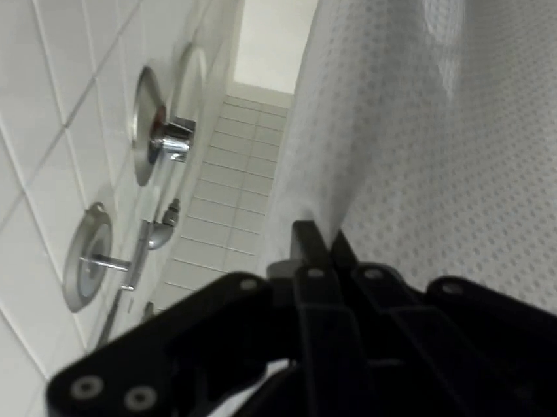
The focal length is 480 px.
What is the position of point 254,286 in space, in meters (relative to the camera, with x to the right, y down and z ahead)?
(-0.006, 0.019, 0.119)

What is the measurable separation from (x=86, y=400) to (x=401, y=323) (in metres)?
0.063

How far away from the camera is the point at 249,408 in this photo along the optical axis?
8.5 centimetres

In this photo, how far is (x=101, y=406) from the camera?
79 mm

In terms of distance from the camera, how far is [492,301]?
0.121 m

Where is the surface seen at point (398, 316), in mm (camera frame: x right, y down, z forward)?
(25, 23, 105)

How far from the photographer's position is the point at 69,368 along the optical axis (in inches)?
3.42

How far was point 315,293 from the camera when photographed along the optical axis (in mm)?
120

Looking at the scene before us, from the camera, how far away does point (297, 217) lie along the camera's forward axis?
176mm

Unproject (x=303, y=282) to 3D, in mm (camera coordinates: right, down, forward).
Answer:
(6, 19, 125)

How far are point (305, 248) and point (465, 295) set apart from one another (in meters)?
0.047

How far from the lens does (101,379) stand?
0.085m

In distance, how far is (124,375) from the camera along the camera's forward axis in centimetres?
8.6
